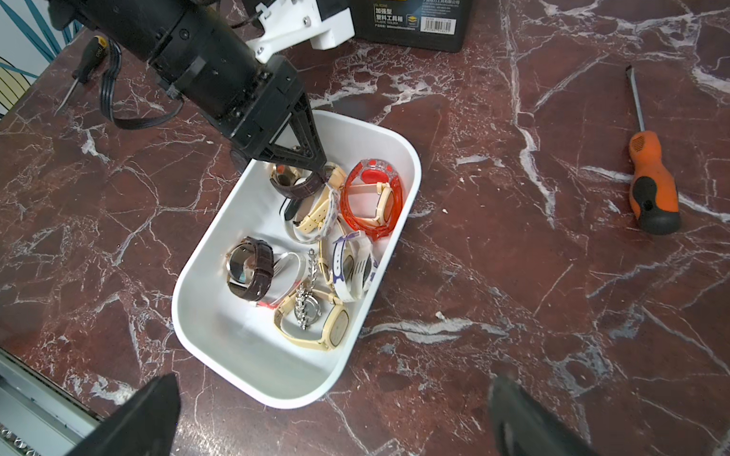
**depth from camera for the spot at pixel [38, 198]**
39.9cm.

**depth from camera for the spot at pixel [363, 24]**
42.6cm.

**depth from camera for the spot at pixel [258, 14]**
24.1cm.

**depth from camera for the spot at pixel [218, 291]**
31.7cm.

